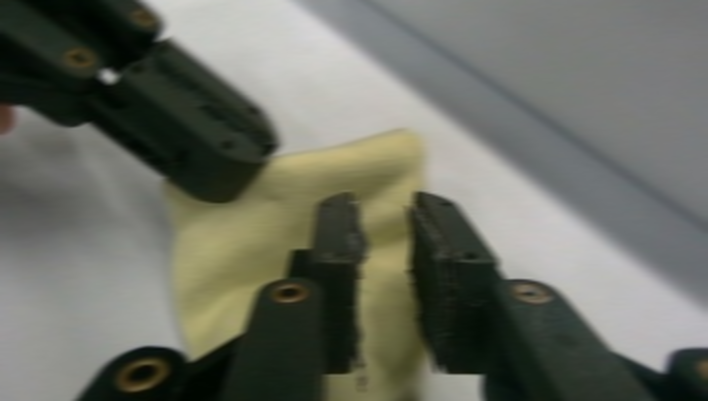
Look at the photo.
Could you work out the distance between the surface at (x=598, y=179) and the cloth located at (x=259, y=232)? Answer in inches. 5.3 inches
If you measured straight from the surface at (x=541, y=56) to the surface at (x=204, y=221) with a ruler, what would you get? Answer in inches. 5.4 inches
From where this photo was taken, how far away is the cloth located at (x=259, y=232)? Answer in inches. 4.1 inches
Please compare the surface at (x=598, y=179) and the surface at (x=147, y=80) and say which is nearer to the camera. the surface at (x=147, y=80)
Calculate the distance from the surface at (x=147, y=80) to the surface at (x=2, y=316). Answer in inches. 4.3 inches
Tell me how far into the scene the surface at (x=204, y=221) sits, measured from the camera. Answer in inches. 4.4 inches
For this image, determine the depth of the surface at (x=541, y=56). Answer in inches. 6.2 inches
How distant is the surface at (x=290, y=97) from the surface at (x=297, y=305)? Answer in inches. 5.9 inches
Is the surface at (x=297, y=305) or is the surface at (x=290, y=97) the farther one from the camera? the surface at (x=290, y=97)
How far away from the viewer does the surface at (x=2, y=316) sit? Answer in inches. 5.6 inches
